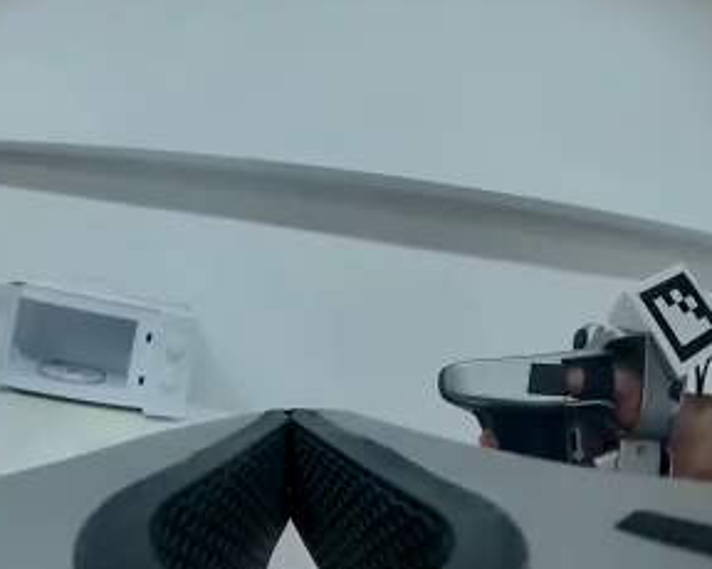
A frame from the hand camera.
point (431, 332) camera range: 1123 millimeters
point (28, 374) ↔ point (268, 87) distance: 1025 millimeters
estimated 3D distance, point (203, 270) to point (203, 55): 730 millimeters
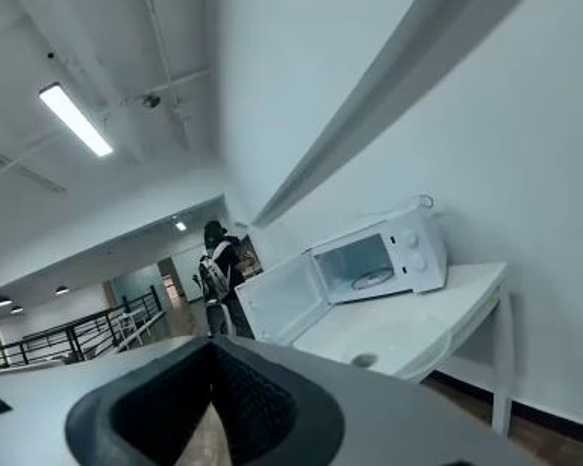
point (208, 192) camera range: 3594 millimeters
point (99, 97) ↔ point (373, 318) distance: 3013 millimeters
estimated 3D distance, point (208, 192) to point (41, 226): 3216 millimeters
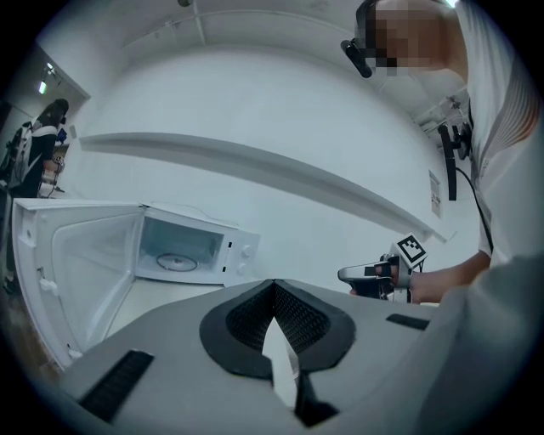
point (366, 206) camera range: 908 millimeters
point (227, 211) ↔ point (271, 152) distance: 460 millimeters
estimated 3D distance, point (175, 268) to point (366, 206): 1284 millimeters
